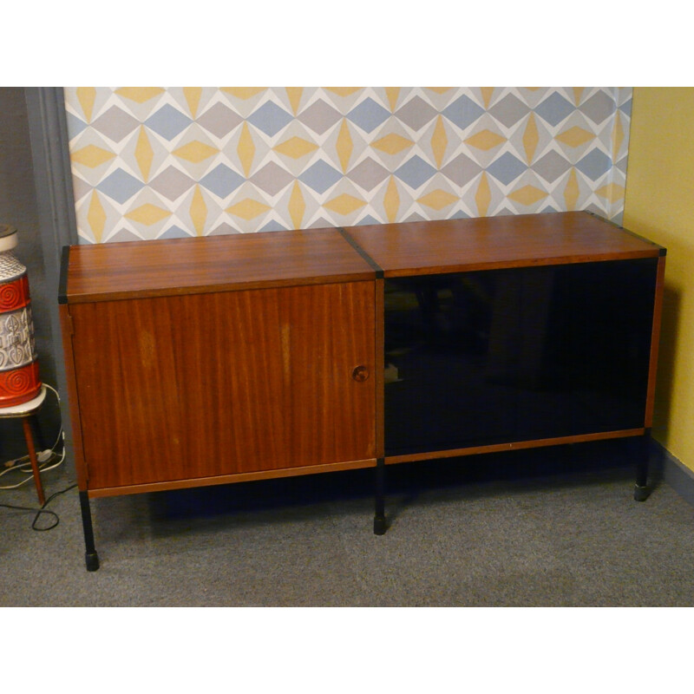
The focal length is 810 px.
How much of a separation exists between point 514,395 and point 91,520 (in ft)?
3.81

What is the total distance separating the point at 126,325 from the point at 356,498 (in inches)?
34.6

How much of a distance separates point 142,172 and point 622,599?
1644 millimetres

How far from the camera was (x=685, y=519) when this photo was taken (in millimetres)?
2238

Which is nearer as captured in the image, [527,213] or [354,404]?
[354,404]

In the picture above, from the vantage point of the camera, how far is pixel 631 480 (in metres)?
2.44

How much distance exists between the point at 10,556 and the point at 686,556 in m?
1.73

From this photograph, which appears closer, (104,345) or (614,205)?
(104,345)

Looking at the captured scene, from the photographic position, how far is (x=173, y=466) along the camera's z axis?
2.01 m

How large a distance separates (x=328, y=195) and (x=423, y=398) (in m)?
0.67

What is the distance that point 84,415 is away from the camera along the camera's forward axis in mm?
1921

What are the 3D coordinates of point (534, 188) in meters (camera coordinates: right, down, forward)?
(0.57, -0.48, 2.46)

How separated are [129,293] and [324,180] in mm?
745

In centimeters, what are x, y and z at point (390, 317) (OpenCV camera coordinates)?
(11, -7, 201)

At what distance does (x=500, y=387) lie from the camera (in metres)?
2.14

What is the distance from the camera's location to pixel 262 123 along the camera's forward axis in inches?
88.6

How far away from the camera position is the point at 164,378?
193 cm

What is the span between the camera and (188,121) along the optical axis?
2209mm

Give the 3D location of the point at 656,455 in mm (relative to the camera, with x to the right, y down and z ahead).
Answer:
(938, 330, 2473)

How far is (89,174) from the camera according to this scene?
220 centimetres
